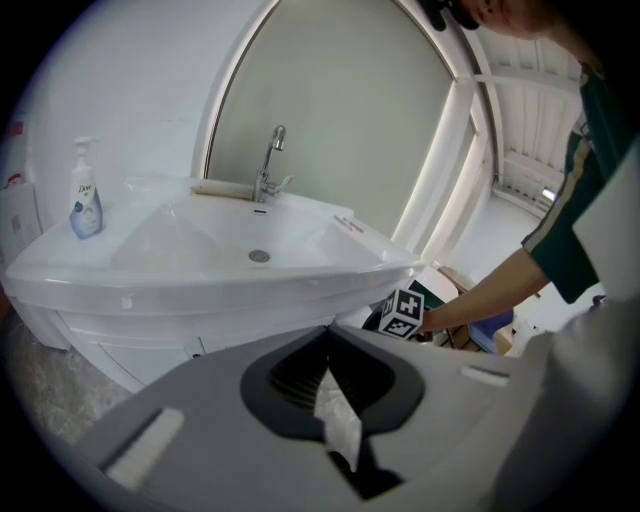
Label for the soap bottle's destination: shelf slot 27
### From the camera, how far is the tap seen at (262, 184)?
473 mm

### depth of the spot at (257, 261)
445 mm

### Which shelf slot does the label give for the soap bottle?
Shelf slot 27

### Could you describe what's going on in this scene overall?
A wide-angle view shows a glossy white washbasin with a chrome faucet and a pump bottle on its left side, in front of a large frosted panel. A person in a green top with a light stripe on the sleeve reaches in from the right, near a cube with black-and-white marker patterns. Part of a grey and black device fills the foreground.

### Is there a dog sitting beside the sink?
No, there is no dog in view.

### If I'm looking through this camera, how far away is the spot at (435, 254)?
2022 mm

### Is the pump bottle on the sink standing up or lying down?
Standing upright

